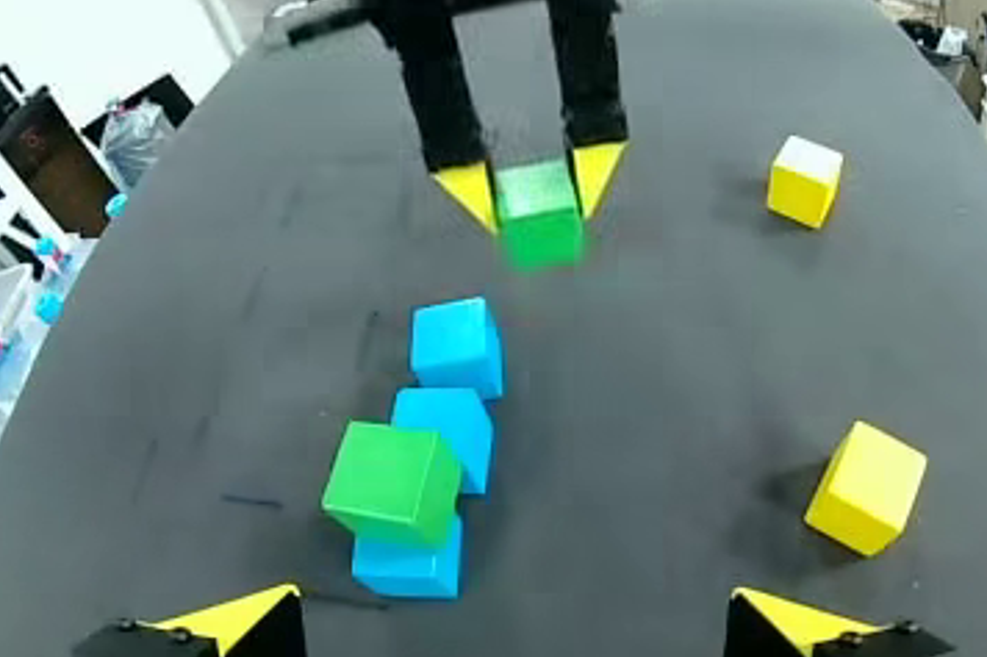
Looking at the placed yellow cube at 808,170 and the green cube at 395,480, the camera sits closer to the green cube.
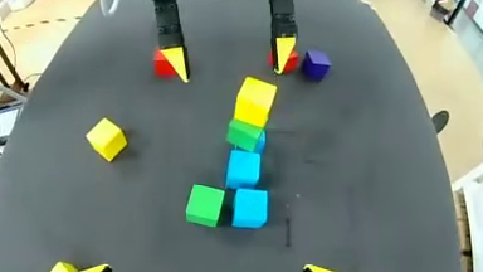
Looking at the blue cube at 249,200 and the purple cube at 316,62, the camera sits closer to the blue cube.
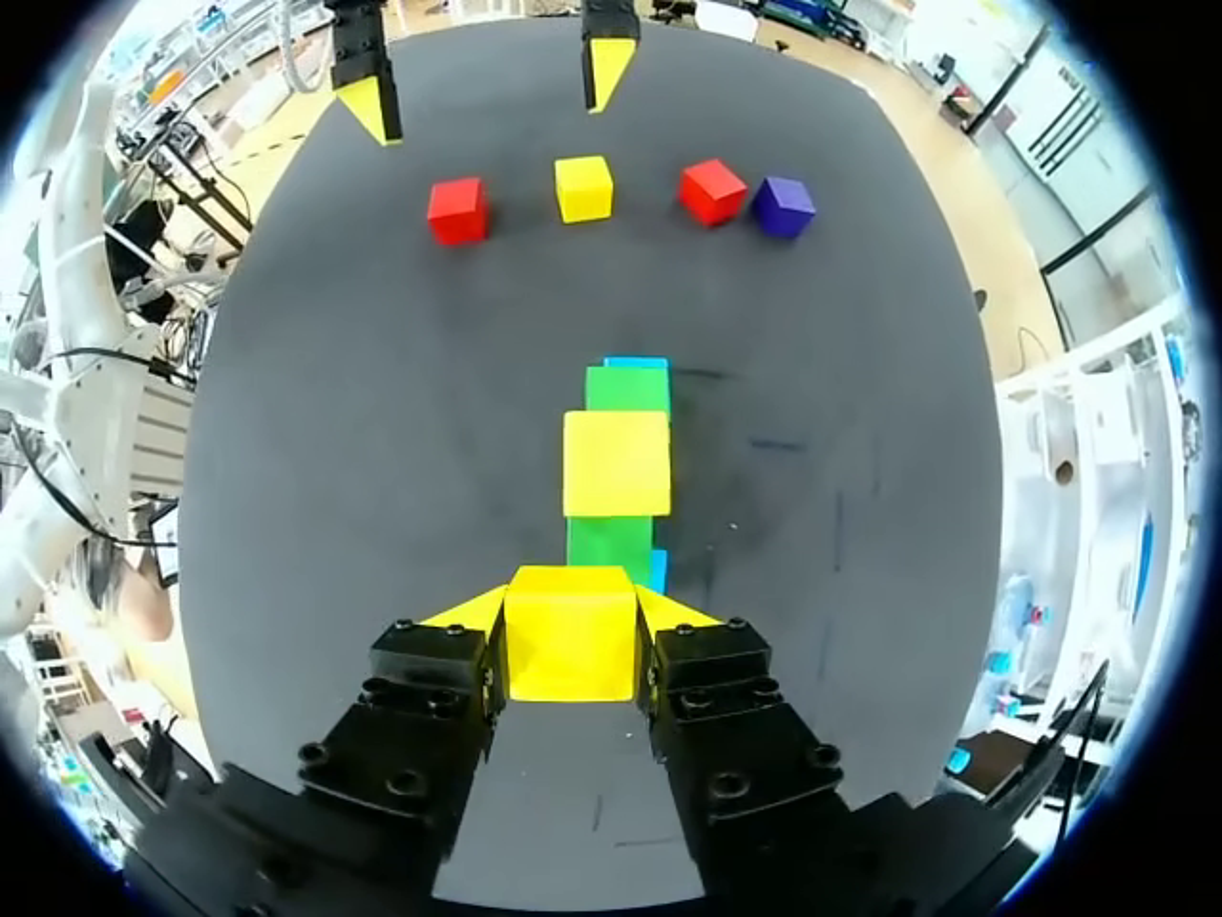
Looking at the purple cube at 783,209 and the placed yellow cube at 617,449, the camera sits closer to the placed yellow cube.
